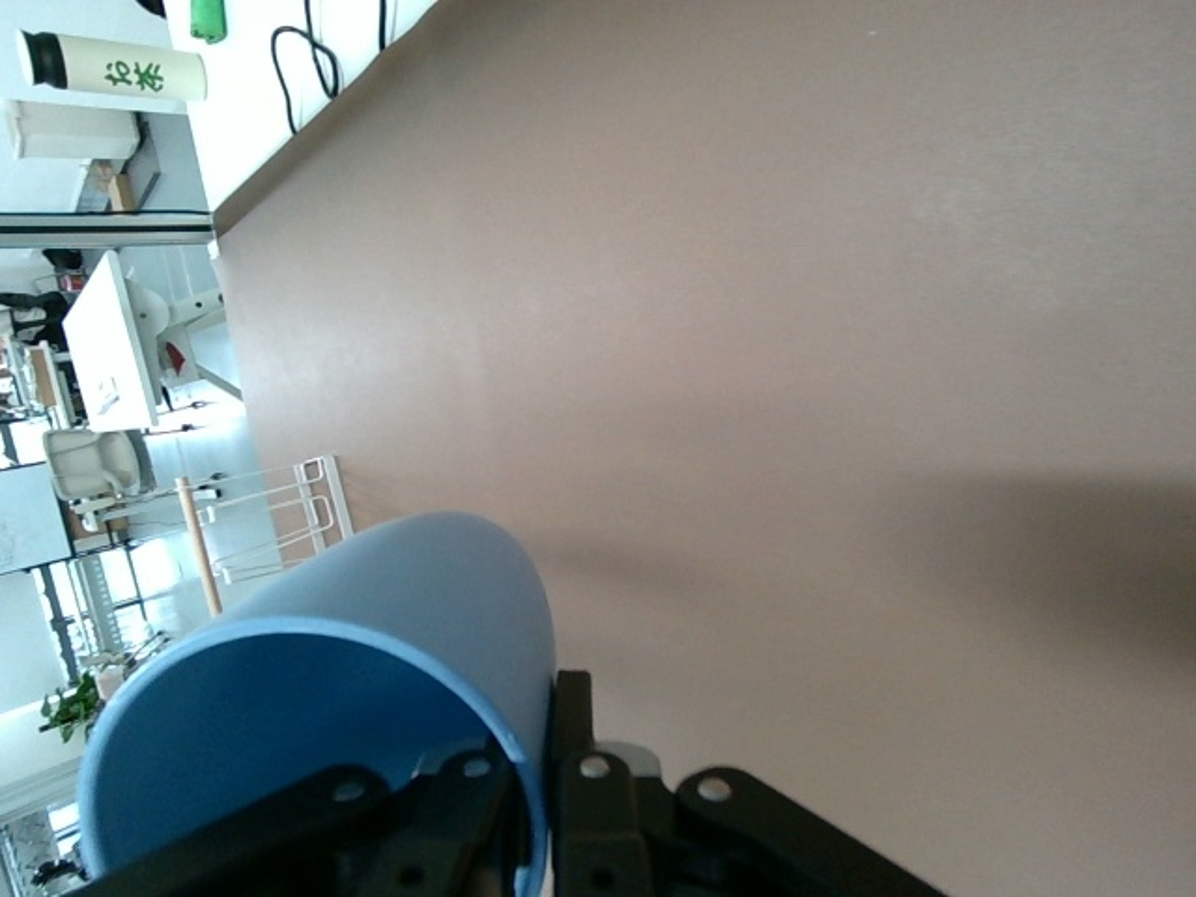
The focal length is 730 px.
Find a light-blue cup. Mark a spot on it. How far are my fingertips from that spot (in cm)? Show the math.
Where the fingertips would meet: at (555, 714), depth ~ 16.4 cm
Light-blue cup: at (400, 645), depth ~ 11.5 cm
Ahead = object depth - fingertip depth = 11.5 - 16.4 = -4.9 cm
Right of the fingertips ~ -2.1 cm
Down from the fingertips ~ -2.9 cm
Distance = sqrt(ahead**2 + right**2 + down**2) = sqrt((-4.9)**2 + (-2.1)**2 + (-2.9)**2) = 6.1 cm
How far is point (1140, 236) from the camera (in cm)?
27.5
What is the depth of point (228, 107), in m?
1.009
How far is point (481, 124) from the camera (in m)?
0.576
